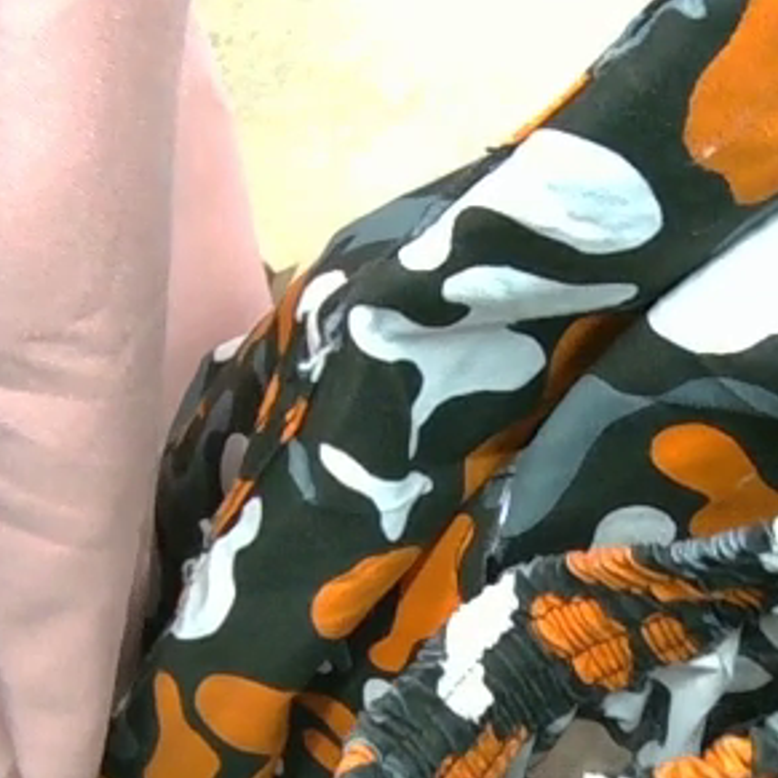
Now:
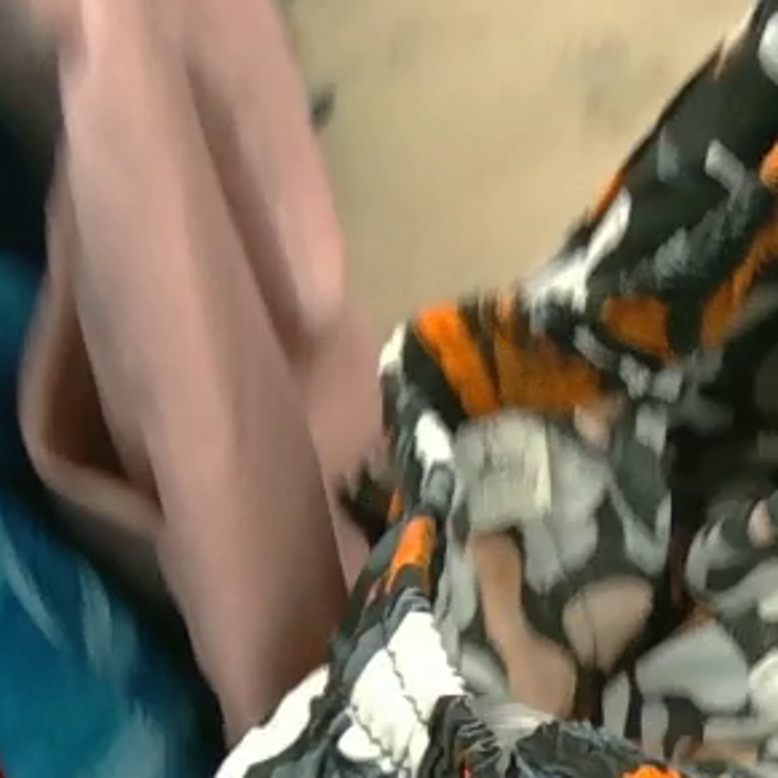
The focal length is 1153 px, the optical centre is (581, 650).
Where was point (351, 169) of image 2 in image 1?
out of view
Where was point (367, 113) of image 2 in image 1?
out of view
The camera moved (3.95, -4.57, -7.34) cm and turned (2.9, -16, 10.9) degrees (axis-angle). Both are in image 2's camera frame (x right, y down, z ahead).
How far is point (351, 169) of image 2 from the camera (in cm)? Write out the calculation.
Same point in image 1: out of view, so can't triangulate
Estimated depth ~ 64.5 cm
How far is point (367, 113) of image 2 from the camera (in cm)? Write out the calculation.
Same point in image 1: out of view, so can't triangulate
Estimated depth ~ 66.8 cm
